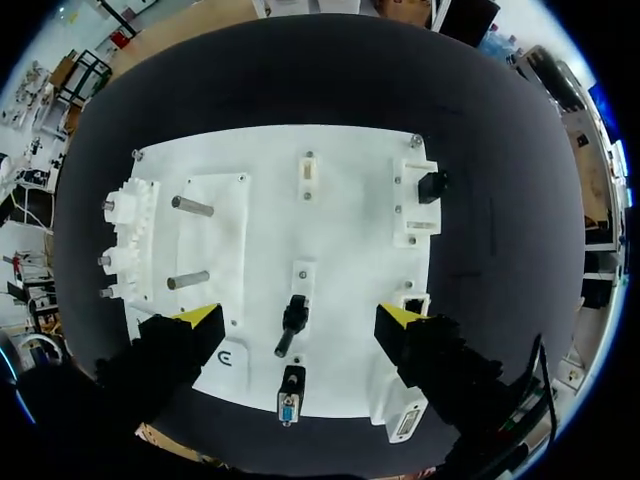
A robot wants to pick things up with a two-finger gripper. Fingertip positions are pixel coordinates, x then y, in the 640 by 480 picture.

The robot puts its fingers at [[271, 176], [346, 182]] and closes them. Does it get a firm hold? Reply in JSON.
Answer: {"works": true}

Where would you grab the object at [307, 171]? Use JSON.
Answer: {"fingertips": [[285, 176], [331, 181]]}

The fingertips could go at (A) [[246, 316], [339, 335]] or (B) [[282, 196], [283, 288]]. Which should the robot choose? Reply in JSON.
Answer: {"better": "A", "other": "misses"}

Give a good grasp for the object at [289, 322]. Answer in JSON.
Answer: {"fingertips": [[264, 315], [321, 321]]}

